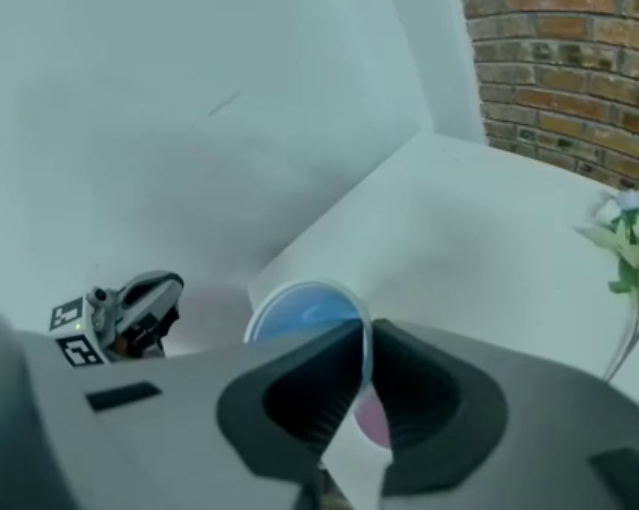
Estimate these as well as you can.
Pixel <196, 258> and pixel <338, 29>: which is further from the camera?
pixel <196, 258>
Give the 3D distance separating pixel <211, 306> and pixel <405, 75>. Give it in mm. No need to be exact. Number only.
806
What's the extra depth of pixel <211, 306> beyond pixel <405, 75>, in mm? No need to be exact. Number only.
281
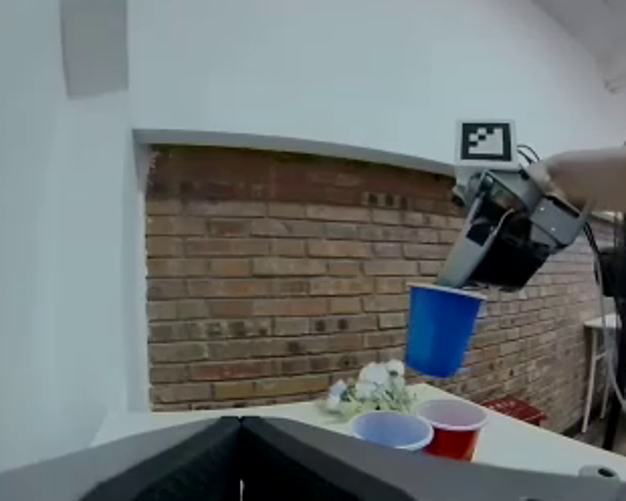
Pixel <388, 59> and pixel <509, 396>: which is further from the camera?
pixel <509, 396>
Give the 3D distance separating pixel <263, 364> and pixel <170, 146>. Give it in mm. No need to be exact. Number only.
699
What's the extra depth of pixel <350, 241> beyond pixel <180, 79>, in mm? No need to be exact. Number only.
336
